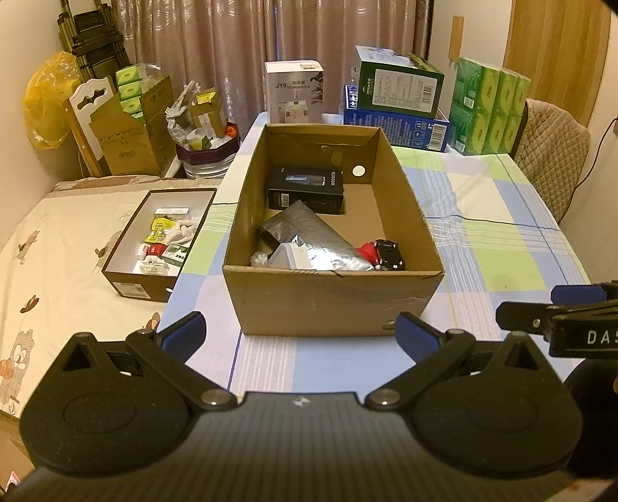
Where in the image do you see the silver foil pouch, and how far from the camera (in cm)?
(313, 239), 37.0 cm

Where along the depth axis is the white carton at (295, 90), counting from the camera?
61.3 cm

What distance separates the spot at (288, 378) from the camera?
30.6 cm

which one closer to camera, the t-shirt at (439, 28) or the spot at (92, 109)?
t-shirt not found

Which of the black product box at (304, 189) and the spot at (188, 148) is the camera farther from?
the spot at (188, 148)

